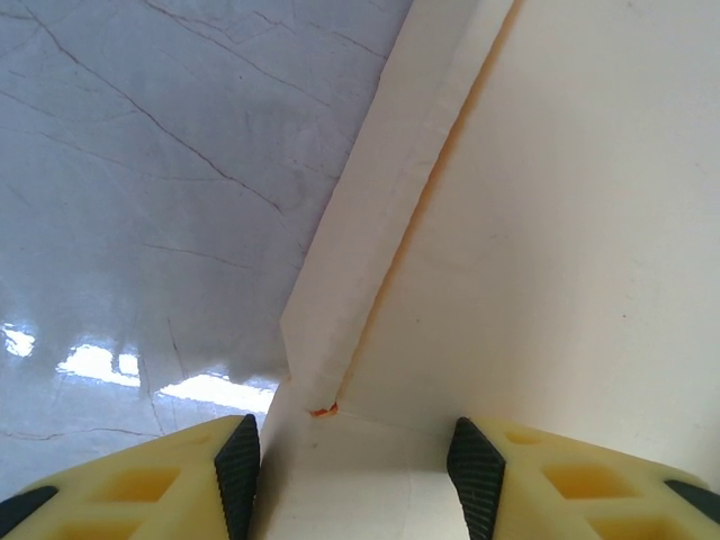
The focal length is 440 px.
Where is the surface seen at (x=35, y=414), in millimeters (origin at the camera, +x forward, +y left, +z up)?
(103, 75, -34)

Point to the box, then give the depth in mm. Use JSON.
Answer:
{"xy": [561, 225], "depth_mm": 89}

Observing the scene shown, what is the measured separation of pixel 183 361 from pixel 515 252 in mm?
82

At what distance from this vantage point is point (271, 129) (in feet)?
0.332

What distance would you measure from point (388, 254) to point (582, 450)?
1.77 inches

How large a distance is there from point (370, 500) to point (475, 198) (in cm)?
6.1

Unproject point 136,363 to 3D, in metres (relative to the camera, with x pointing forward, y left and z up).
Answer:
(0.107, 0.053, -0.023)

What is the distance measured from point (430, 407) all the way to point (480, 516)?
21 mm

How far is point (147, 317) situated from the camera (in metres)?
0.105

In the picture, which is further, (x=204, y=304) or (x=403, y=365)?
(x=204, y=304)

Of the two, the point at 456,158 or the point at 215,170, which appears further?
the point at 215,170

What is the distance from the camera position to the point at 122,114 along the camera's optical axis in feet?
0.301

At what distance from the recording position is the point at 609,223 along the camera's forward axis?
0.315 feet

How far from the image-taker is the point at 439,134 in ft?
0.248

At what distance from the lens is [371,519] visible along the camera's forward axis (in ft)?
0.286

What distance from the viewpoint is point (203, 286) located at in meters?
0.106

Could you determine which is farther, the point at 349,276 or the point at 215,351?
the point at 215,351

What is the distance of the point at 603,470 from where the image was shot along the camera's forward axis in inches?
2.63
